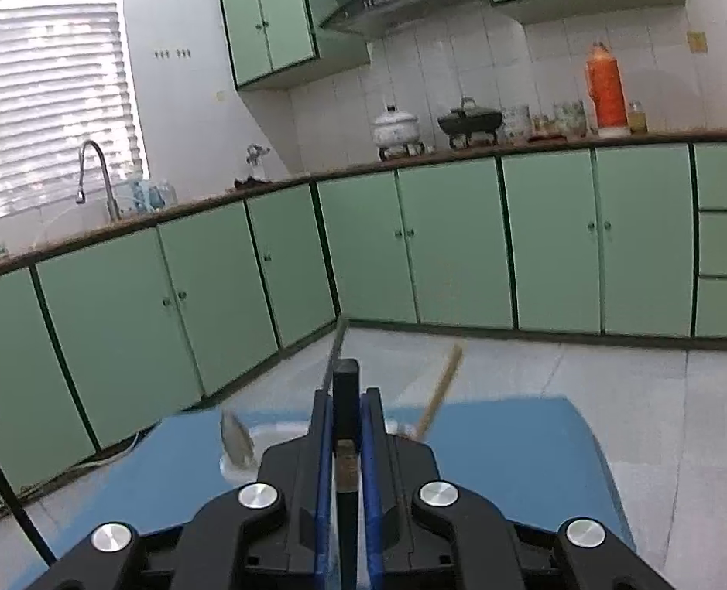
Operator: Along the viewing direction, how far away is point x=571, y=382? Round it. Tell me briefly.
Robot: Close to 1.5 m.
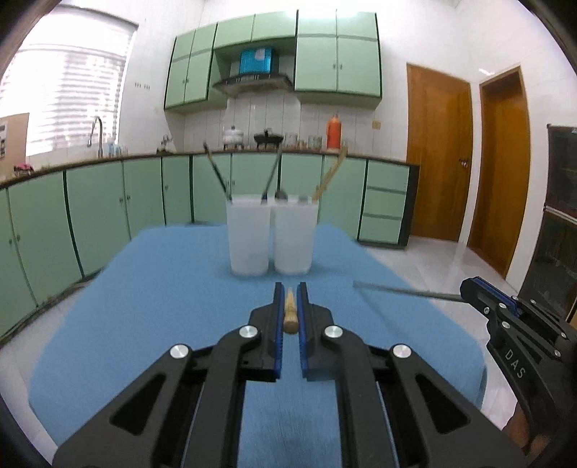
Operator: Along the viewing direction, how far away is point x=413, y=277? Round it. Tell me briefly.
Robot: Close to 1.4 m.
